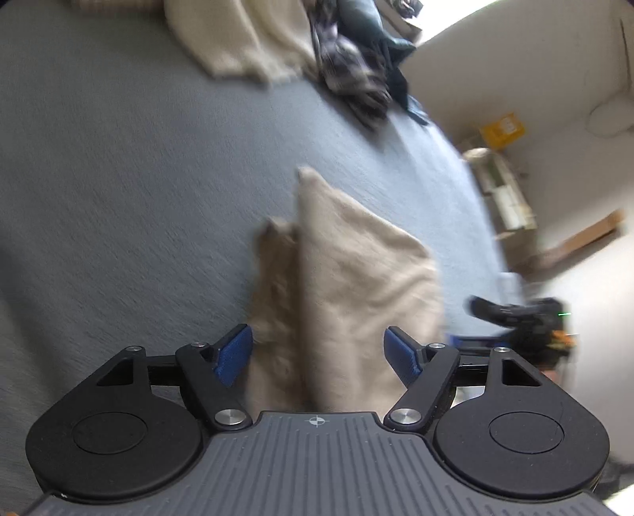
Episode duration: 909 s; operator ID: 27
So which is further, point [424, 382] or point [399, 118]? Point [399, 118].
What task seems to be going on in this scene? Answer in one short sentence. A robot seems to be handling or folding pieces of cloth.
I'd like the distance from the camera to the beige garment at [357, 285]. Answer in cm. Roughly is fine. Around 18 cm.
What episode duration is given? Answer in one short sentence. The episode duration is 909 s.
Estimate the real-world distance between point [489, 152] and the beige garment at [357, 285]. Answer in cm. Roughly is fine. Around 193 cm.
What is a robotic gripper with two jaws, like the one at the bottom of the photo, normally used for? Grasping and moving objects
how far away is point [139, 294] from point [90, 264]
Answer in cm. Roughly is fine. Around 3 cm.
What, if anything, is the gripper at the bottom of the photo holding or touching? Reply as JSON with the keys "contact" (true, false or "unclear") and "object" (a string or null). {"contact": "unclear", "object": "beige cloth"}
